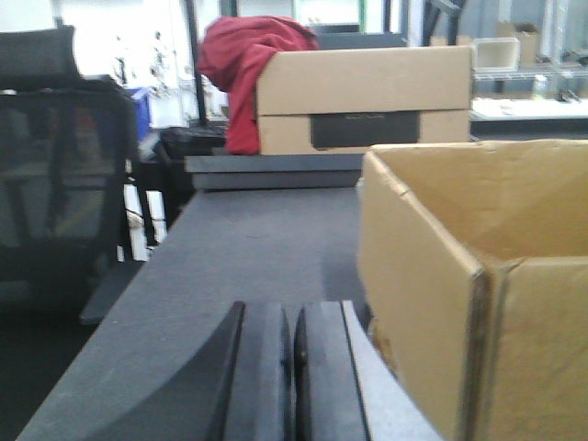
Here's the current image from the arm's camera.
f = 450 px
Input: Tell me by how much the spot at column 464, row 181 is farther from the camera than the spot at column 421, row 227. [centimeters] Return JSON.
Output: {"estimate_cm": 20.8}
Input: How much larger is the depth of the spot at column 120, row 96 than that of the spot at column 218, row 299? [centimeters] Return JSON.
Output: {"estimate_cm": 44.3}
Input: I'd like to know the distance between the spot at column 464, row 181 and the spot at column 421, row 227. [centimeters] Return JSON.
Output: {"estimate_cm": 24.0}
Input: Say which is more distant from the camera: the spot at column 437, row 424 or the spot at column 33, row 93. Return JSON.
Output: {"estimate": "spot at column 33, row 93"}
Input: Depth to the spot at column 409, row 310, please. [centimeters] Return JSON.
Output: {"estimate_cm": 34.9}
Input: Next, the distance between the spot at column 409, row 310 and the spot at column 120, row 96. [centimeters] Return JSON.
Output: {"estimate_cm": 87.7}
